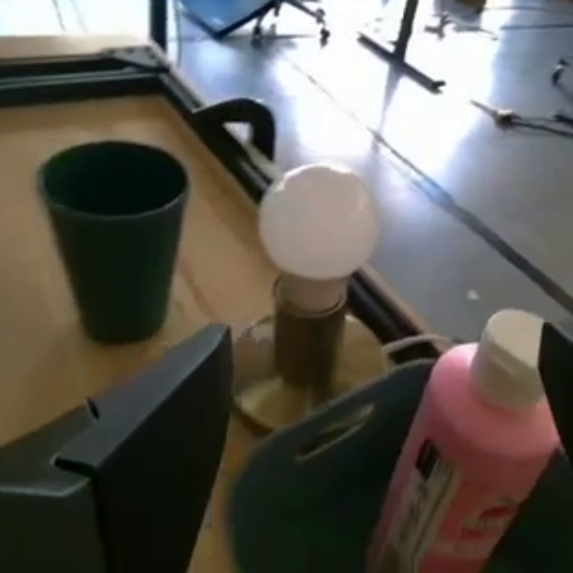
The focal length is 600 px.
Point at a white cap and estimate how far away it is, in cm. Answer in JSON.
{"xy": [503, 371], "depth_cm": 19.2}
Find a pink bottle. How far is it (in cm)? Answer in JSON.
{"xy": [483, 437], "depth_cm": 19.5}
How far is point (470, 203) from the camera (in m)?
2.232
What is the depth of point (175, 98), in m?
0.628
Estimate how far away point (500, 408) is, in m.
0.197
